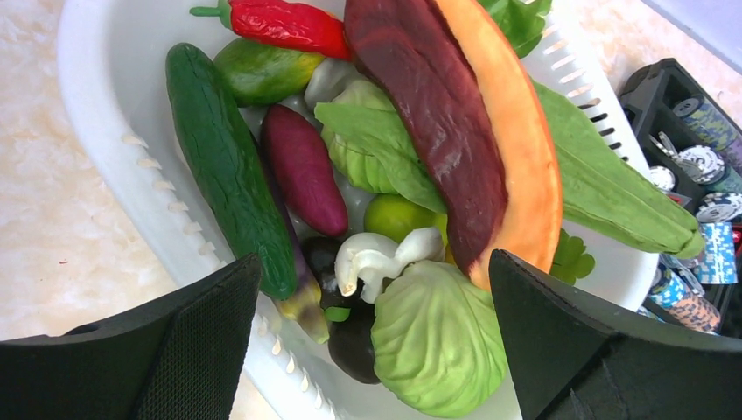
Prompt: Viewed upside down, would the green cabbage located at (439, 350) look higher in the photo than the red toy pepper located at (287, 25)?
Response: yes

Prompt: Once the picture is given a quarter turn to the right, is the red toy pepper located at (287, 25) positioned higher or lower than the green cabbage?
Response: higher

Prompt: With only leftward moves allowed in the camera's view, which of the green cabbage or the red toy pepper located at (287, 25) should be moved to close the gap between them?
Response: the green cabbage

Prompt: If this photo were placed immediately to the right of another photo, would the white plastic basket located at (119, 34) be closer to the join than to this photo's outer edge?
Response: yes

